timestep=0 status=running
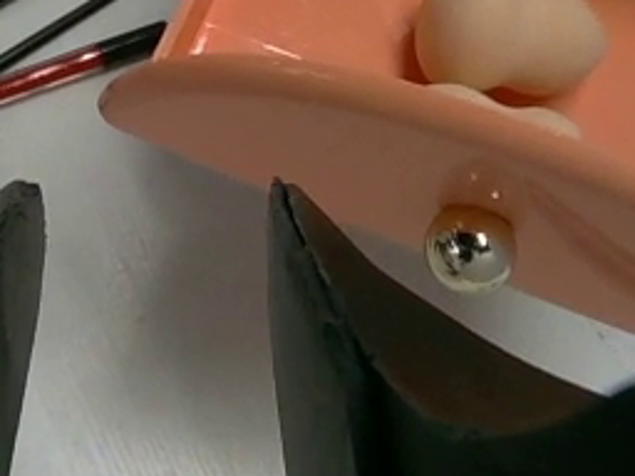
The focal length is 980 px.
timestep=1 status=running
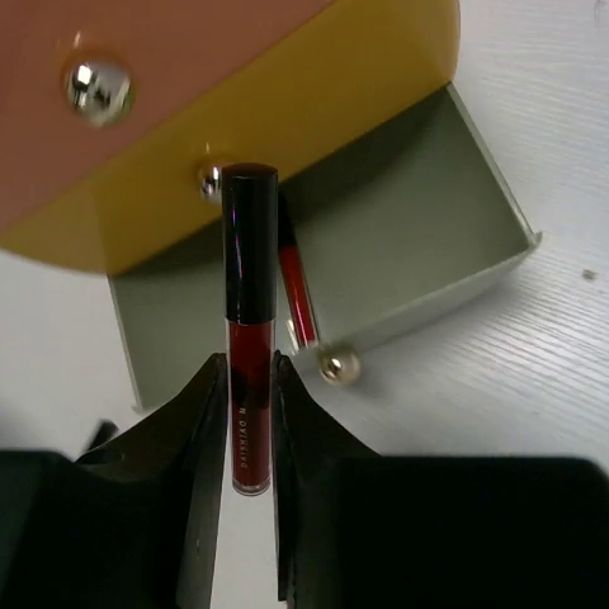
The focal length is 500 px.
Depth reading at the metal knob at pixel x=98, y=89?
~152 mm

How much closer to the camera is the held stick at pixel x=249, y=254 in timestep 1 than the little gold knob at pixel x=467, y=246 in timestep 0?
126 mm

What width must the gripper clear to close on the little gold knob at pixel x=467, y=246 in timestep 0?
~22 mm

